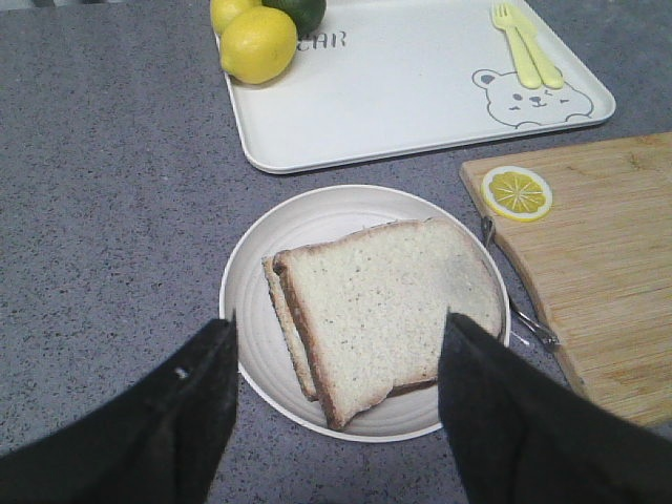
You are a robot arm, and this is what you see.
> distance from camera to the spot at [210, 334]?
103 mm from the camera.
> How far is the spot at [163, 404] from where the picture was taken?
Depth: 78 mm.
> Estimate the camera's range to the spot at [618, 398].
Its depth is about 334 mm.
> Estimate depth: the spot at [123, 81].
It's about 516 mm away.
> So how far away from us is the spot at [401, 487] in this picture?
Roughly 307 mm from the viewpoint.
> Along the viewing direction, how far away is the spot at [516, 90]?
I'd say 540 mm.
> What's the distance to the spot at [176, 393] from the camera position?
Maybe 81 mm.
